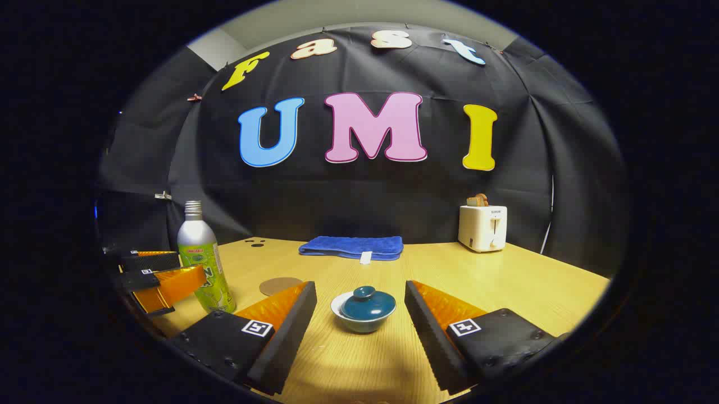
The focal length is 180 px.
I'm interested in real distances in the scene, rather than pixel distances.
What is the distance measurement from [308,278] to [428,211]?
0.538 metres

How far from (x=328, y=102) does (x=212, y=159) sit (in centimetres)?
73.0

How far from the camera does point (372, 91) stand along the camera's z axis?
612 millimetres

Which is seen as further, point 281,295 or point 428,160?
point 428,160

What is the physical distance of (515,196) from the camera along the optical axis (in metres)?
0.576

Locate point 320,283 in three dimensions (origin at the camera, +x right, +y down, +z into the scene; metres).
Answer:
(-0.088, 0.193, 0.357)

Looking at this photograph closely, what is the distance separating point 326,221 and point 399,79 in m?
0.791

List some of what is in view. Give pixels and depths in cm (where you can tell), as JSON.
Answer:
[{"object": "boxy cream toaster", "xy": [482, 227], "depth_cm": 49.6}, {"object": "folded blue terry towel", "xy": [352, 247], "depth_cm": 61.9}, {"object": "coaster", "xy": [279, 285], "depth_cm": 31.6}, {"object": "teacup", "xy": [362, 310], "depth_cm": 17.6}, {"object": "bottle", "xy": [204, 258]}]

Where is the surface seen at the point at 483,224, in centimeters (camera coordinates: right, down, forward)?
(40.8, 6.6, 49.3)

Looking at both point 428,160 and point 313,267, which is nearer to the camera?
point 313,267

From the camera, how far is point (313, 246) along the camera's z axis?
61.7 centimetres

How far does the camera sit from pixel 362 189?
27.91 inches

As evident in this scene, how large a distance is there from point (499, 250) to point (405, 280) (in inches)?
16.34

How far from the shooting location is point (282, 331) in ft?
0.213

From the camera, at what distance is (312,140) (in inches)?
26.96

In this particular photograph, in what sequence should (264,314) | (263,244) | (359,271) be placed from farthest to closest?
(263,244) → (359,271) → (264,314)

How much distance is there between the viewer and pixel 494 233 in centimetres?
47.2

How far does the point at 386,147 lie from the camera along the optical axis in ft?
2.156
